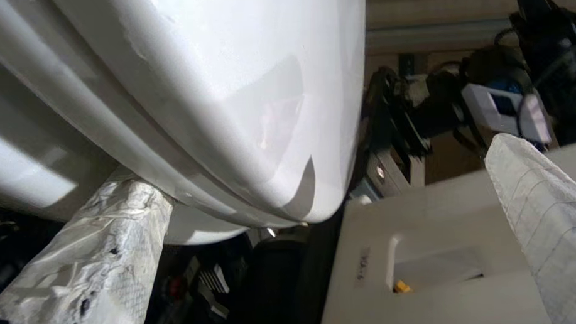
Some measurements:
Taking depth into account, point (190, 287) and point (502, 286) are 13.8 inches apart.
Measured from the camera, point (364, 188) is 16.9 inches away.
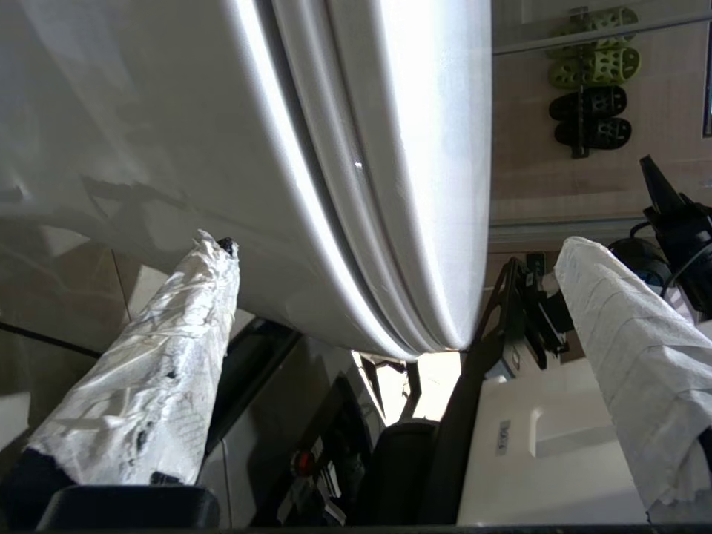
Taking depth into account, point (567, 386) and point (317, 181) are 13.3 inches apart.
Measured from the camera, point (567, 386) is 16.4 inches away.
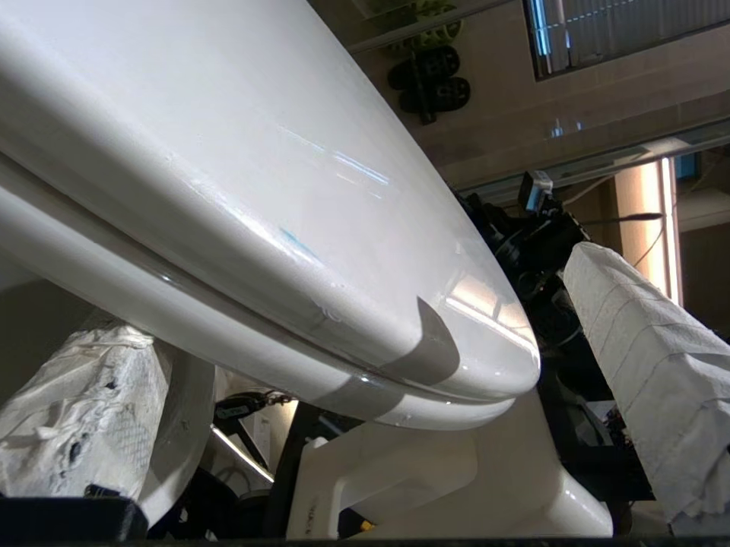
Taking depth into account, point (390, 460) and point (491, 30) are 53.5 inches apart.
Measured from the camera, point (575, 423) is 12.1 inches away.
